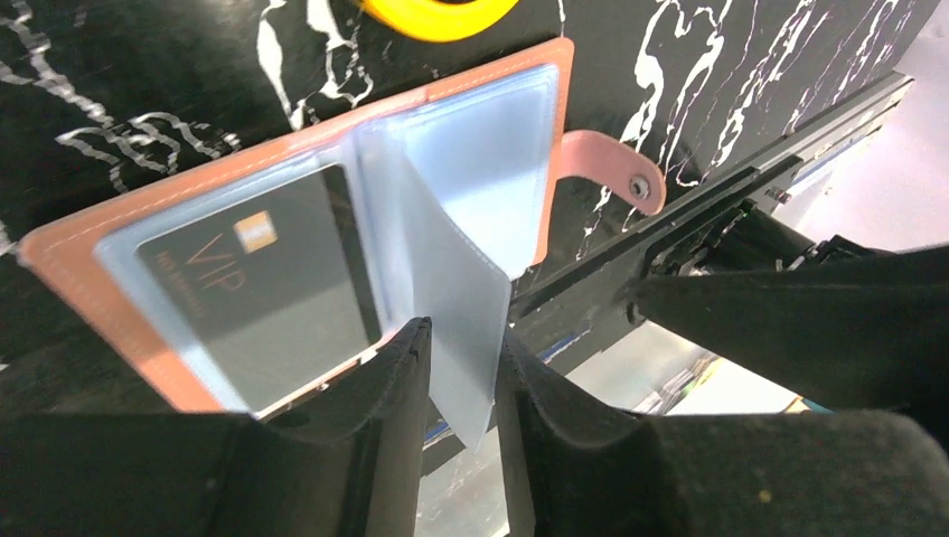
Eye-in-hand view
Which direction, left or right, is a sideways-moving arm going if it passes over the black credit card at (259, 269) before the yellow tape measure?
right
Is the list [the black credit card at (259, 269), the yellow tape measure] already sorted by image x from largest to smallest, with x growing rightward?
no
